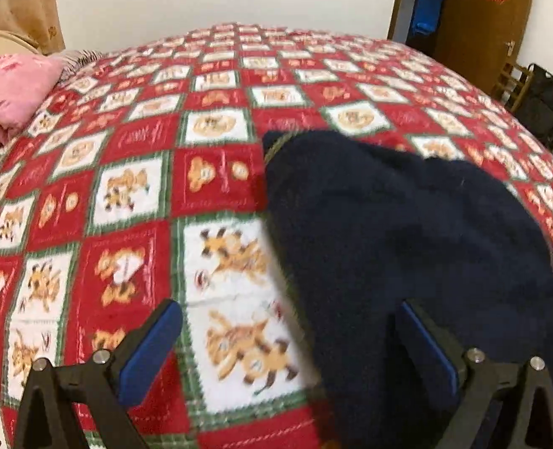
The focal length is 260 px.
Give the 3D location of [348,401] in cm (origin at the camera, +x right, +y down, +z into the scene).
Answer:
(3.5, 8.7, 10.1)

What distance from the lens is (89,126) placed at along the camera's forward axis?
1.029ft

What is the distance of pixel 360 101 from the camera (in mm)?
362

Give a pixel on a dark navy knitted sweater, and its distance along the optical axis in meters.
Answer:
[412, 244], 0.134 meters

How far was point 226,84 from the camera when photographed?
40.6cm

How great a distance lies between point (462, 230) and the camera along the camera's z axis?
14.4 centimetres

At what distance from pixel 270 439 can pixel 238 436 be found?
19 mm

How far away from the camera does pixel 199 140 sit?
0.908 feet

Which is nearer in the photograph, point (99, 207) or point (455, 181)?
point (455, 181)

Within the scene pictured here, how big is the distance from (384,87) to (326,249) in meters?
0.44

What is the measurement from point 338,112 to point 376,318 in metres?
0.32

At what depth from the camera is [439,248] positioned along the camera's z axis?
0.13 metres

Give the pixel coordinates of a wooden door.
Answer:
(483, 11)

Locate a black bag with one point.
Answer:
(547, 105)

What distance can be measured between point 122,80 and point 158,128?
358 millimetres

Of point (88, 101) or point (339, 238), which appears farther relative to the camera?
point (88, 101)

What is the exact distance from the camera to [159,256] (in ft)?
0.61

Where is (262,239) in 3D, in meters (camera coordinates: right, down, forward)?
(-0.012, 0.012, 0.207)

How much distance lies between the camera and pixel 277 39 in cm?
71.9

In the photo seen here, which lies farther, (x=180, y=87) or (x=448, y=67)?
(x=448, y=67)
